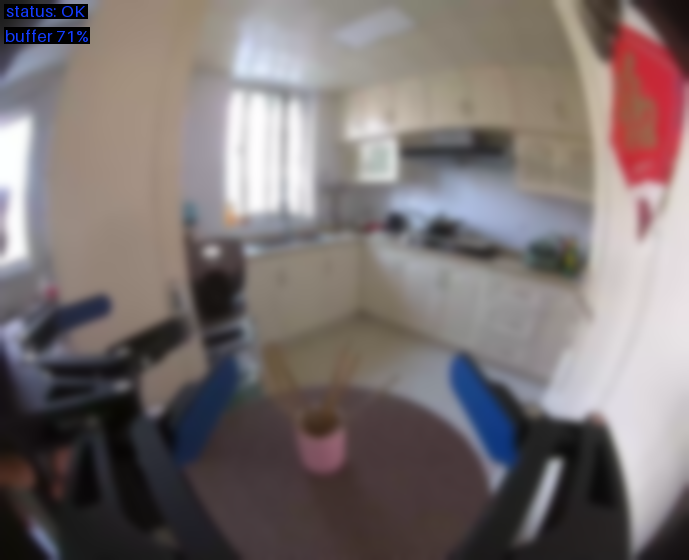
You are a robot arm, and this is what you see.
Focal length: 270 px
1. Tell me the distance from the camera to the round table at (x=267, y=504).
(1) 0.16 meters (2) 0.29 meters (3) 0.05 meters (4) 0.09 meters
2
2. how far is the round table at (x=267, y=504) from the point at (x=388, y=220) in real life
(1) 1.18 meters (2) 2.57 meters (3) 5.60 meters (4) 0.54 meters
2
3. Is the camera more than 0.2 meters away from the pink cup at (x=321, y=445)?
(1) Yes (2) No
1
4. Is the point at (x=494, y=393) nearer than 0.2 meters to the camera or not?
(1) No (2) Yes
2
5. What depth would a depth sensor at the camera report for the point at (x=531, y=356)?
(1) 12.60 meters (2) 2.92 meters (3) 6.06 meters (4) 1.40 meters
4
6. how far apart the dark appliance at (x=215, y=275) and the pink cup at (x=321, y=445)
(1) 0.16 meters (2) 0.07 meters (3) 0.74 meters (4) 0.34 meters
3
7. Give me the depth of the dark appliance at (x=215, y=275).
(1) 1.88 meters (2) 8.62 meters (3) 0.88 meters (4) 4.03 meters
3
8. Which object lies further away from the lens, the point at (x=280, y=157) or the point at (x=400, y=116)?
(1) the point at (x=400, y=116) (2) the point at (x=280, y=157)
2
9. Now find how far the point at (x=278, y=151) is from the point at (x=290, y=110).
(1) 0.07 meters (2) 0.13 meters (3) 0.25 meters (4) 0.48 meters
4
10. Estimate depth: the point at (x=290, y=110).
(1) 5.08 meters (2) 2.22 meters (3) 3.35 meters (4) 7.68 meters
2
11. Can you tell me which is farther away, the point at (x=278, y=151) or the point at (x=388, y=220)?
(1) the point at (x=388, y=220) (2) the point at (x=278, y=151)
1
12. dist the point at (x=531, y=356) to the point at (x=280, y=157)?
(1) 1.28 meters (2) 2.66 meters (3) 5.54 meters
2
